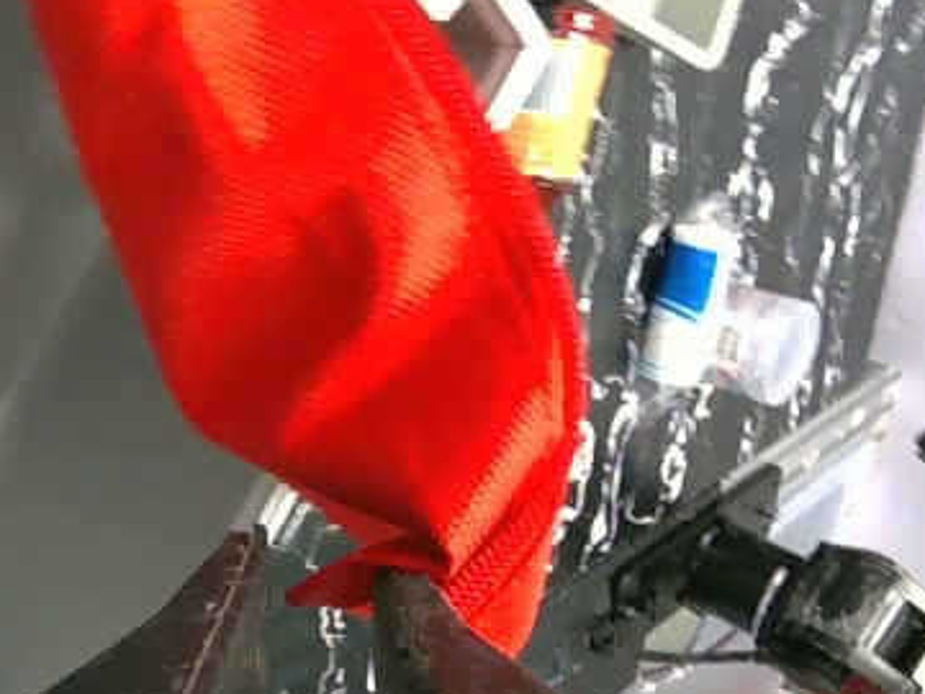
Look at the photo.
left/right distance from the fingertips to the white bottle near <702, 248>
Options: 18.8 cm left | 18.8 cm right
18.8 cm right
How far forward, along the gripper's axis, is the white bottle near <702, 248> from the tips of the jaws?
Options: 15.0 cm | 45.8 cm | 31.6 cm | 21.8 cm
31.6 cm
